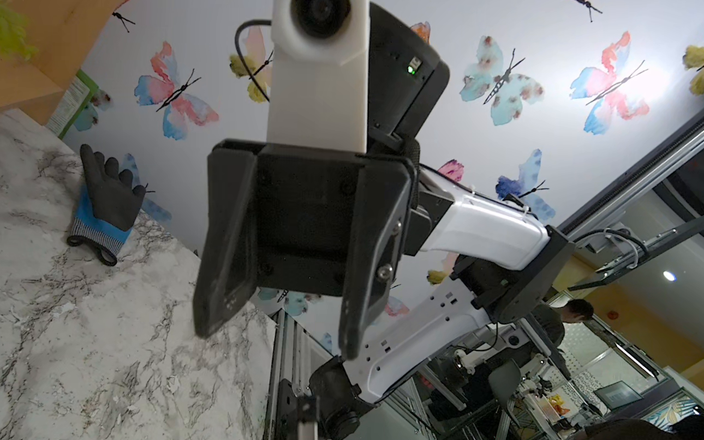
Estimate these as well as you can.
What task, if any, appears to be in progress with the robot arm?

No clear task; the gripper is empty.

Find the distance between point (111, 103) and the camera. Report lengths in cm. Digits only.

65.0

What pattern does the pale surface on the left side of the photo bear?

It bears a marble-like pattern of grey and brownish veins.

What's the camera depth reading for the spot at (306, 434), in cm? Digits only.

6.6

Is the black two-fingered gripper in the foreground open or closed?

The gripper is open, with a clear gap between its two fingers.

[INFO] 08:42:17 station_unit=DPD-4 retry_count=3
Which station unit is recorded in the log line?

The station unit recorded in the log line is DPD-4.

